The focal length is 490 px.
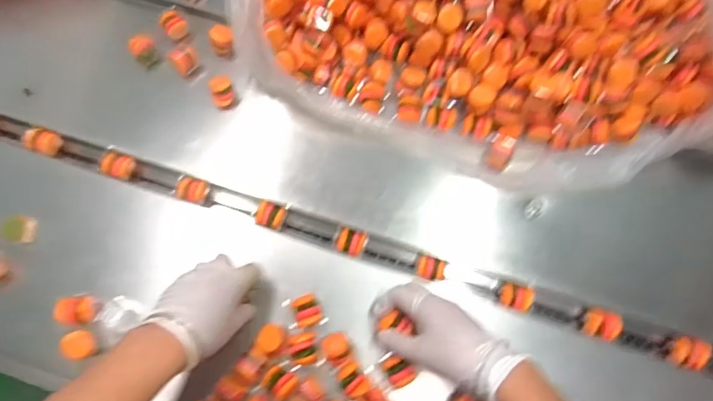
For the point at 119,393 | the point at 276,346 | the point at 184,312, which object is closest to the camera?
the point at 119,393

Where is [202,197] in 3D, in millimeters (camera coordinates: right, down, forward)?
(-187, -4, 590)

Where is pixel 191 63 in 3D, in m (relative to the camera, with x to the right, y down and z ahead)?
(-0.217, -0.180, 0.636)

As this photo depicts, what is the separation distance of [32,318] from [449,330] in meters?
0.50

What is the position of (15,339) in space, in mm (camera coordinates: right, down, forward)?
(-404, 164, 576)

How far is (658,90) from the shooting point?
595 millimetres

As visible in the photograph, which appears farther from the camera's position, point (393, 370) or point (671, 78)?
point (671, 78)

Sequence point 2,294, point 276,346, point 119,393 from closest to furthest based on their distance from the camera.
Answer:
point 119,393 → point 276,346 → point 2,294

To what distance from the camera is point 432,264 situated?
1.866 feet

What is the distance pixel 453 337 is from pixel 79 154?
52.7 cm

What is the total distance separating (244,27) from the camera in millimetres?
587

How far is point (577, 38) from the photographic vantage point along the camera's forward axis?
587 millimetres

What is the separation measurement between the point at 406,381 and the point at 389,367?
2.2cm

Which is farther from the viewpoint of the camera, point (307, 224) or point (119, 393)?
point (307, 224)

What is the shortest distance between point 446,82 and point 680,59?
0.28 meters

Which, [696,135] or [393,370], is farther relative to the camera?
[696,135]

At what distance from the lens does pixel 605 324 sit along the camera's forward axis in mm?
549

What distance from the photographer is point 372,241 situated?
60.8 centimetres

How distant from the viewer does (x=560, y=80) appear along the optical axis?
0.60 m

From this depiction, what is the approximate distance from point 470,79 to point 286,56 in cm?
22.6

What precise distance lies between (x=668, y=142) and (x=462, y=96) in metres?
0.25

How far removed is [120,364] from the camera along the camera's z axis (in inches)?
15.68

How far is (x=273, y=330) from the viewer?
0.51 m
